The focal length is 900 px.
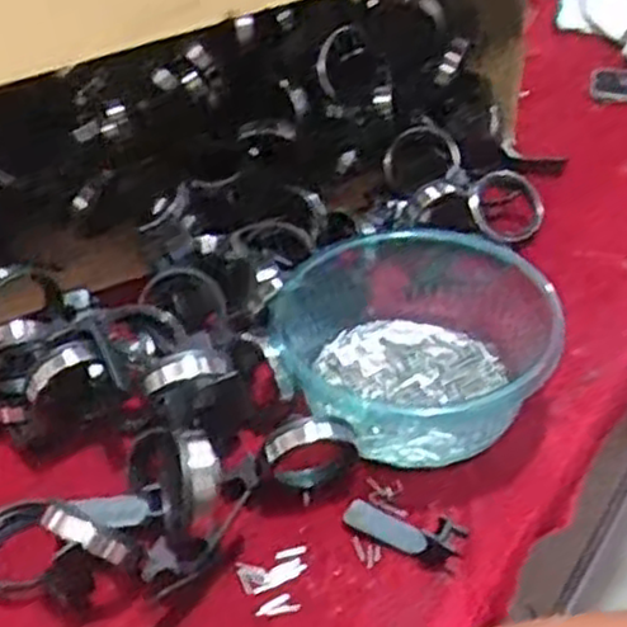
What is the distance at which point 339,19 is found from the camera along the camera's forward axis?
94.3cm

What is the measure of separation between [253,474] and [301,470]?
0.119 feet

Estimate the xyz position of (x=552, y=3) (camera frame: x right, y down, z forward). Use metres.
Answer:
(0.401, -0.515, 1.554)

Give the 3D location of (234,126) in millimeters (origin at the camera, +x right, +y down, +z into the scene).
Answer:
(-82, -193, 964)

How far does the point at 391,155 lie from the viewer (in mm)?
972

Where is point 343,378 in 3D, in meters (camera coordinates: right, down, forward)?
(0.026, 0.056, 0.760)

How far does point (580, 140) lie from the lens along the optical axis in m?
1.401

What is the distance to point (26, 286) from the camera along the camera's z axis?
0.818m

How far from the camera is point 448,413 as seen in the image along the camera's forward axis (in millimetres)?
667

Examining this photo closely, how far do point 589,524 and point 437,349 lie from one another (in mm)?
975

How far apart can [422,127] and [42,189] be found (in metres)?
0.392

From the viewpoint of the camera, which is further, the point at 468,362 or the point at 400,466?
the point at 468,362

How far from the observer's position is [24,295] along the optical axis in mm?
817

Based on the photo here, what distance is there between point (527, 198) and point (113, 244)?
0.428 meters

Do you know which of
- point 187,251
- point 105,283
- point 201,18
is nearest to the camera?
point 201,18

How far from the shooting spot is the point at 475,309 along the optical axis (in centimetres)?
81.5

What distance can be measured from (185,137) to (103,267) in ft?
0.527

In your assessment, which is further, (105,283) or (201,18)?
(105,283)

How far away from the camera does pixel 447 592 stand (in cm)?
60.3

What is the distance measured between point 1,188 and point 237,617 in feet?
1.689

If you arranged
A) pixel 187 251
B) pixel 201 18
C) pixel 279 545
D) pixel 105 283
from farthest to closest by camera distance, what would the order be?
pixel 105 283
pixel 187 251
pixel 201 18
pixel 279 545

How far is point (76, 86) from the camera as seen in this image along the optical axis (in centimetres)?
93.2

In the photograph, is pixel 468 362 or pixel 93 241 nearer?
pixel 468 362
